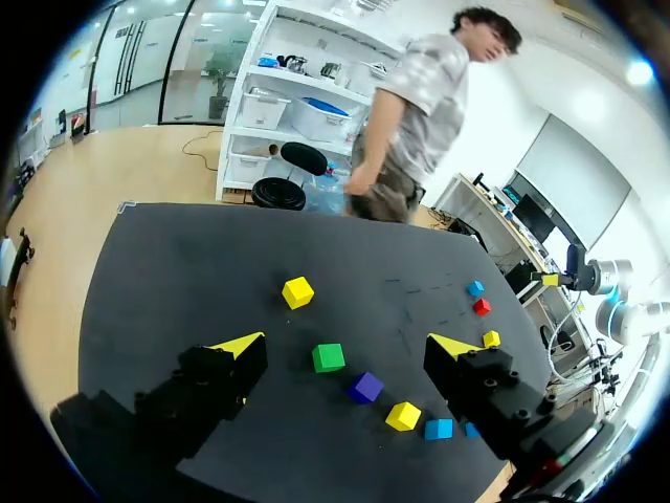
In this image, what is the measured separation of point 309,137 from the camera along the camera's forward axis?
129.8cm

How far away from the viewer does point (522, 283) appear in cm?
170.3

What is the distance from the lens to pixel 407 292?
1.395 feet

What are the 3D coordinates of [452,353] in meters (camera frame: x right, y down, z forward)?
(0.045, 0.040, 0.077)

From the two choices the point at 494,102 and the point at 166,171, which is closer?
the point at 166,171

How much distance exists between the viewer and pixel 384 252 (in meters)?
0.485

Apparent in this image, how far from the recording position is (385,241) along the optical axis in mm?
514

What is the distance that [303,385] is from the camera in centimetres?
23.2

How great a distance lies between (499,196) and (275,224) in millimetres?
3177

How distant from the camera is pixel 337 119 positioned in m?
1.248

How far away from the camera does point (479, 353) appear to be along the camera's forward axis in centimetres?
7.0

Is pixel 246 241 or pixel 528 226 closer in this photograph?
pixel 246 241

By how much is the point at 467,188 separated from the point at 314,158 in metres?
2.404

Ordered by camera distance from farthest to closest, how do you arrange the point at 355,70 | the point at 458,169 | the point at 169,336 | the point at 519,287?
the point at 458,169 > the point at 519,287 > the point at 355,70 > the point at 169,336

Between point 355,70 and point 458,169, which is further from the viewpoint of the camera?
point 458,169

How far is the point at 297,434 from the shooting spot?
0.607 ft

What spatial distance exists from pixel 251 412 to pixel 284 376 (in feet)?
0.205

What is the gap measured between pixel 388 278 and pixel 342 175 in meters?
1.359

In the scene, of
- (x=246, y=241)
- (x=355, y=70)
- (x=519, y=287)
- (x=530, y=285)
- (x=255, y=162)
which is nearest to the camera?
(x=246, y=241)

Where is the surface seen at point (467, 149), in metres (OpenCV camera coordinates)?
(1.472, -1.285, 2.130)

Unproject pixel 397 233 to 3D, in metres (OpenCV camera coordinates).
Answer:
(0.138, -0.061, 0.567)

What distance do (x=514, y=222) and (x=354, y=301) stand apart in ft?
8.319

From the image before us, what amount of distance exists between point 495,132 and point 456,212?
135.8 cm
